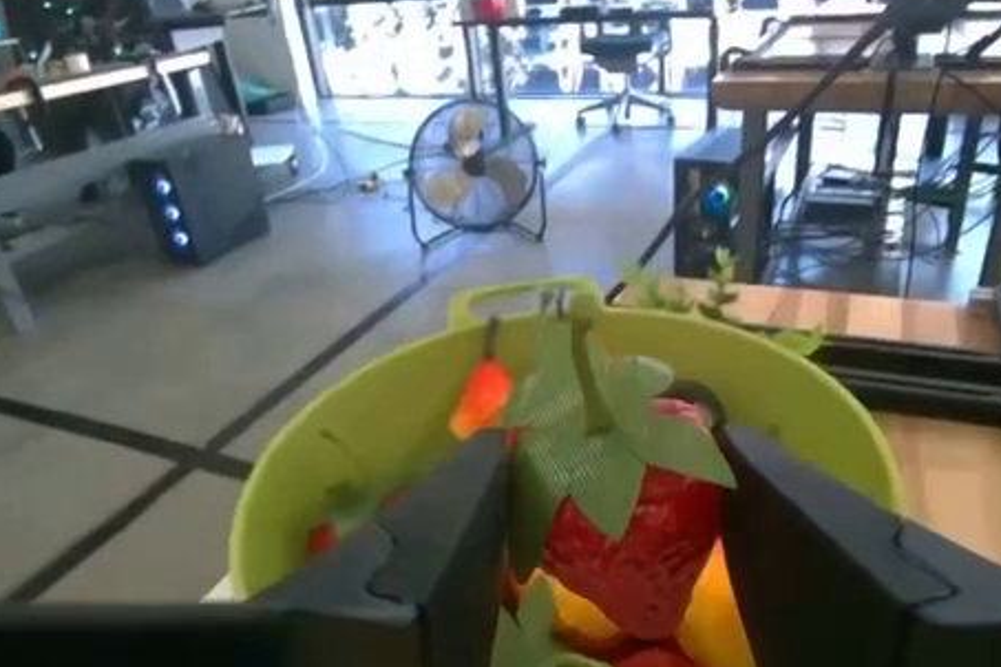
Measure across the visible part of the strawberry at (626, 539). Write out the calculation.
Real size ~ 2.1 cm
Opposite edges: (557, 508), (698, 571)
Size in the image = sqrt((698 - 557)**2 + (571 - 508)**2) = 154 px
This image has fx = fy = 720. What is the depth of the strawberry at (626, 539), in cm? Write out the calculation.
Depth = focal length * real size / size in the image = 720 * 2.1 / 154 = 9.8 cm
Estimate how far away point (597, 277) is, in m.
2.75
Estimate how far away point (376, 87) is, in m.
5.04
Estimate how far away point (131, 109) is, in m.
3.14
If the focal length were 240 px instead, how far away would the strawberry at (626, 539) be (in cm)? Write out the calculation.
Depth = focal length * real size / size in the image = 240 * 2.1 / 154 = 3.3 cm
